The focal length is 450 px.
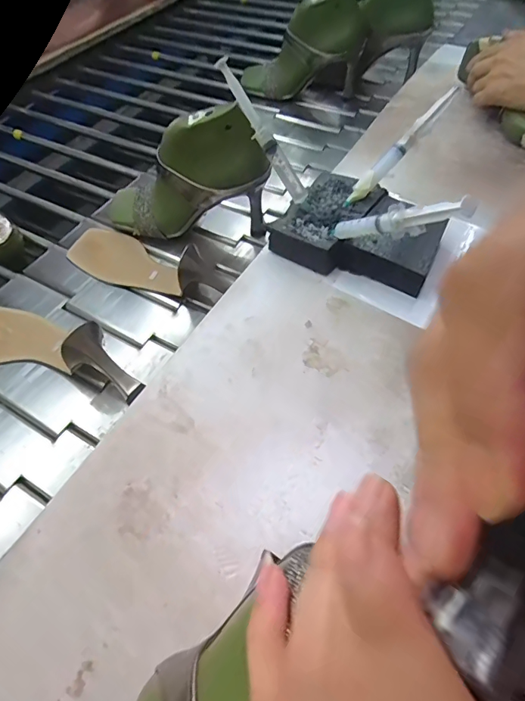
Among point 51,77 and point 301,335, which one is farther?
point 51,77

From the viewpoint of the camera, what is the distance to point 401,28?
80.1 cm

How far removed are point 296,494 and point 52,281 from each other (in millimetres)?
426

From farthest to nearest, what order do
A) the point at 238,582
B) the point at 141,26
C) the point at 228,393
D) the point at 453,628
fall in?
the point at 141,26 → the point at 228,393 → the point at 238,582 → the point at 453,628

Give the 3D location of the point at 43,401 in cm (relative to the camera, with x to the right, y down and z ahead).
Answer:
(-22.6, 5.3, 46.8)

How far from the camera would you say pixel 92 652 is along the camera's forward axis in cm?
28.9

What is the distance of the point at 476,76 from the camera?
642mm

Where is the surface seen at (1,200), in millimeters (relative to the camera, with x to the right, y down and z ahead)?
(-411, -236, 714)

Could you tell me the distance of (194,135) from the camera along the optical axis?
0.51 meters

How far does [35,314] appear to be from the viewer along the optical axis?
53.7cm

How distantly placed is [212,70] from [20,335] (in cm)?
73.9

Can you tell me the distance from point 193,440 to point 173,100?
770 mm

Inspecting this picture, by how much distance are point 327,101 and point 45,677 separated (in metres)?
0.92

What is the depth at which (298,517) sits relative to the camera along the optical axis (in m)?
0.33

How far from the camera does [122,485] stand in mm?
352

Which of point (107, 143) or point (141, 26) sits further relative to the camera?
point (141, 26)

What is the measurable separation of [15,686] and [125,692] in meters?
0.07

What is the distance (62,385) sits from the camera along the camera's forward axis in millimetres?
483

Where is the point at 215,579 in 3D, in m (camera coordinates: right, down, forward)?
(-0.032, 0.157, 0.312)

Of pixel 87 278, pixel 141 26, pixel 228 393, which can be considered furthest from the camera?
pixel 141 26

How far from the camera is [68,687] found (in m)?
0.28

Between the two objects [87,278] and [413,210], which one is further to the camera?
[87,278]

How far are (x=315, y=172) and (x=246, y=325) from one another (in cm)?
36.6
